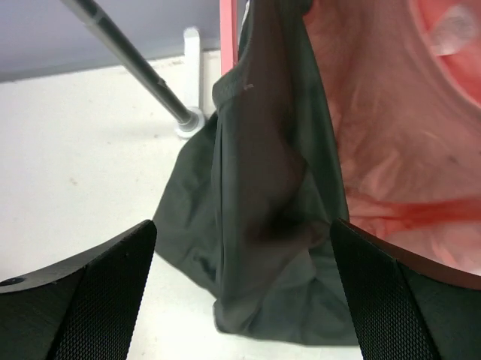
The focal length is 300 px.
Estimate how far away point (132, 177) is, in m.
0.53
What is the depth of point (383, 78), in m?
0.28
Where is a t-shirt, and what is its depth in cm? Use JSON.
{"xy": [404, 109], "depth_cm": 26.3}
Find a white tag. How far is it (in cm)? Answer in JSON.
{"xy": [456, 28], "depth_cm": 19.9}
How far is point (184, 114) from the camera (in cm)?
44.6
